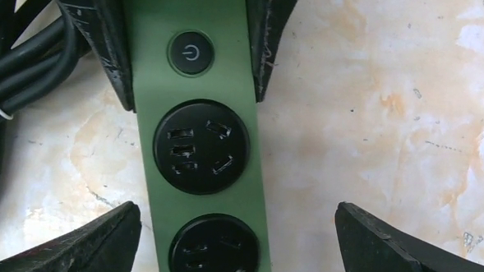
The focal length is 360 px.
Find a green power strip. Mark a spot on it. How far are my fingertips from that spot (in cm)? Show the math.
Where the fingertips would meet: pixel (240, 209), depth ~ 14.9 cm
Green power strip: pixel (183, 2), depth ~ 12.9 cm
Ahead = object depth - fingertip depth = 12.9 - 14.9 = -2.0 cm
Right of the fingertips ~ -2.0 cm
Down from the fingertips ~ -7.8 cm
Straight-line distance = sqrt(ahead**2 + right**2 + down**2) = sqrt((-2.0)**2 + (-2.0)**2 + (-7.8)**2) = 8.3 cm
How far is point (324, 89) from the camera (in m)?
0.181
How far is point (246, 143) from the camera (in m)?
0.134
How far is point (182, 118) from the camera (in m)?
0.130
